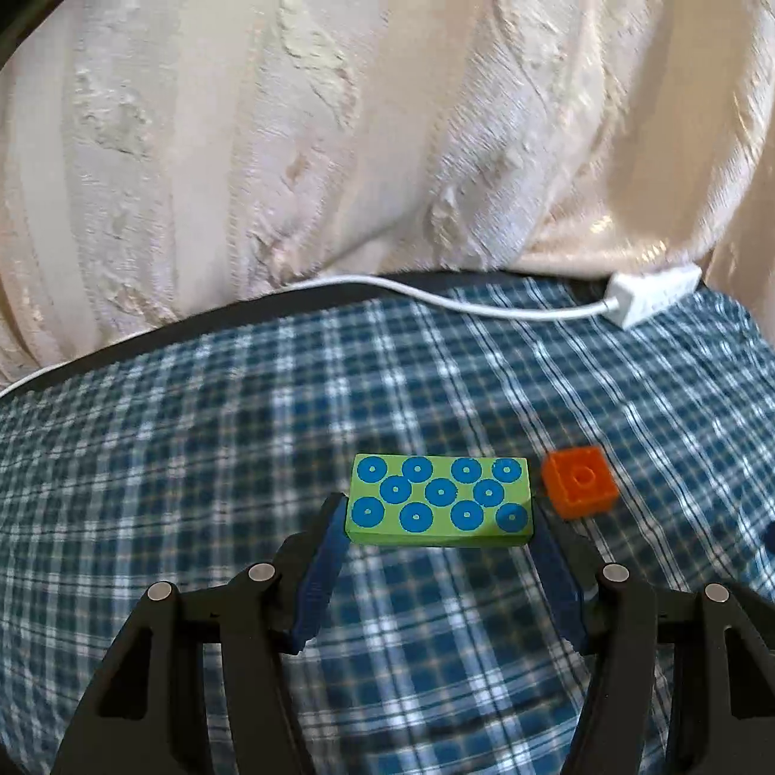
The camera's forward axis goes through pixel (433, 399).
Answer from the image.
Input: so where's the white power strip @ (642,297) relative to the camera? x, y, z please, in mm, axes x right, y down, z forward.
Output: (186, -97, 285)
